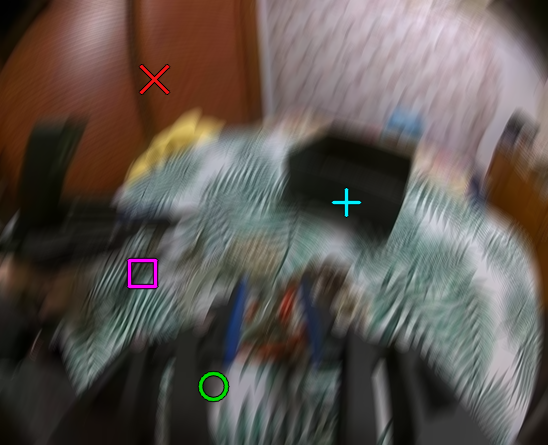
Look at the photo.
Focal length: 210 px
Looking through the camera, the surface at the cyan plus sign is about 7.8 inches away.
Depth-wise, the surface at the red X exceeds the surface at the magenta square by 17.8 inches.
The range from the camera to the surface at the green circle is 4.4 inches.
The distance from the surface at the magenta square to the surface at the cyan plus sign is 8.6 inches.
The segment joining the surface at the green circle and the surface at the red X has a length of 41.3 inches.
